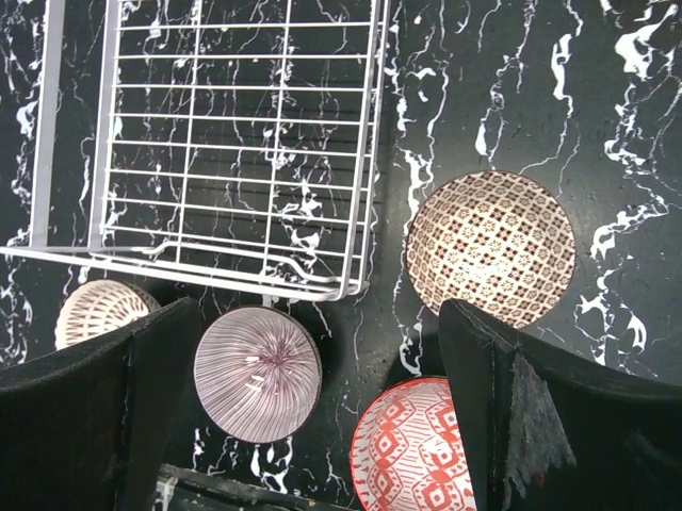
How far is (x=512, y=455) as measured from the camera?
0.300 ft

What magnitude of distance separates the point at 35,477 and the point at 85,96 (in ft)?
1.625

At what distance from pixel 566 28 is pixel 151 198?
409 mm

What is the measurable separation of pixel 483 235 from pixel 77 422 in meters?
0.272

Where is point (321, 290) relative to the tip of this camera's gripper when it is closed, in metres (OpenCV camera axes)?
(-0.010, 0.011, 0.229)

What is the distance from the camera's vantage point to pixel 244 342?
38.0cm

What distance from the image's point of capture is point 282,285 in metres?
0.392

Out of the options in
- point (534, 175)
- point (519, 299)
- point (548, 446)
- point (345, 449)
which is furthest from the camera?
point (345, 449)

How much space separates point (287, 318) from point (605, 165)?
28.1 centimetres

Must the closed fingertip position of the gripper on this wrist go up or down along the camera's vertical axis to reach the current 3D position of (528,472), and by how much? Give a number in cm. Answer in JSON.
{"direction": "down", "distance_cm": 2.6}

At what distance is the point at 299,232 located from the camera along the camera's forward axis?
39.2 centimetres

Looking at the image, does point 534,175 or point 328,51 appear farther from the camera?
point 328,51

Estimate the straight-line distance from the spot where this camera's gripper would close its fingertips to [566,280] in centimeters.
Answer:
20.8

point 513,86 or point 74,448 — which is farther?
point 513,86

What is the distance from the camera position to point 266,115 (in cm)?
39.9

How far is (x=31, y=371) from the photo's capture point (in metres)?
0.080

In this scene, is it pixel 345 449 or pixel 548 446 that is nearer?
pixel 548 446

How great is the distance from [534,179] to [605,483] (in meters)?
0.317

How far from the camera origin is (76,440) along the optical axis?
0.077m

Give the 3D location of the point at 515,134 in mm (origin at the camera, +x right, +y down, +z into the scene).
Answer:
(144, -103, 345)

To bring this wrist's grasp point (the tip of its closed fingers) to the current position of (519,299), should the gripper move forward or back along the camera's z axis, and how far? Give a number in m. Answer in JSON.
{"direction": "forward", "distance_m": 0.141}

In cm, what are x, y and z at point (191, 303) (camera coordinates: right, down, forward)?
(-5.1, 1.5, 14.1)

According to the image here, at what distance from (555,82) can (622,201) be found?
110 mm

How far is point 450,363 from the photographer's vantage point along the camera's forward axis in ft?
0.449

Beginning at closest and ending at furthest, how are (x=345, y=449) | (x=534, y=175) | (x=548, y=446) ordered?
(x=548, y=446) < (x=534, y=175) < (x=345, y=449)

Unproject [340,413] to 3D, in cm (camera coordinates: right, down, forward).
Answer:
(-0.1, 14.1, 38.3)

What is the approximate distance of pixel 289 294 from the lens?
0.940 ft
